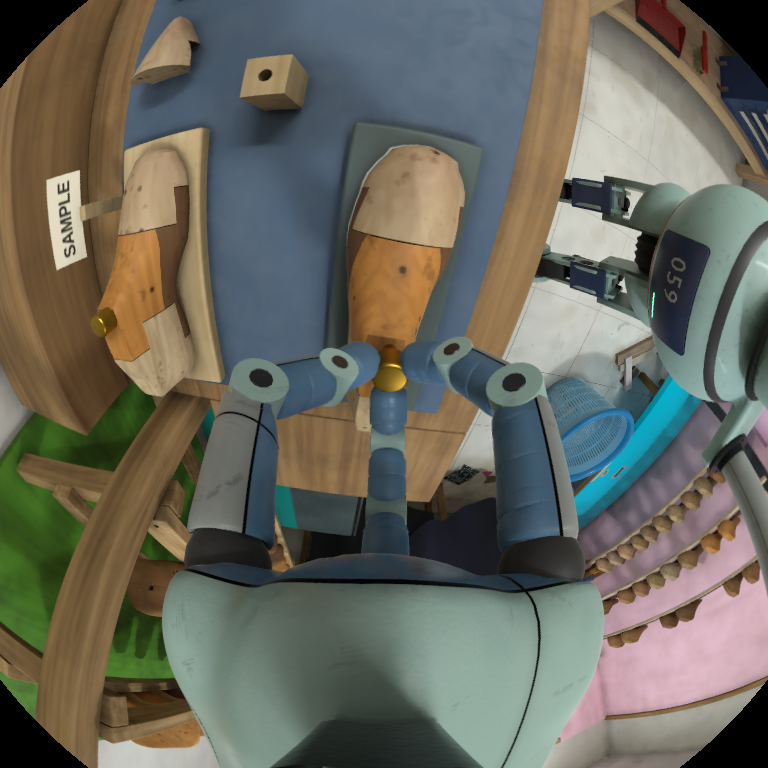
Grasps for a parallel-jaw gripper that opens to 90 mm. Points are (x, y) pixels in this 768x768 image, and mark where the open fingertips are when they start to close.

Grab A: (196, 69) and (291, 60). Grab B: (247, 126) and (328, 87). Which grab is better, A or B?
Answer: B

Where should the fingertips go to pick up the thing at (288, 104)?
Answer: [[271, 134], [291, 48]]

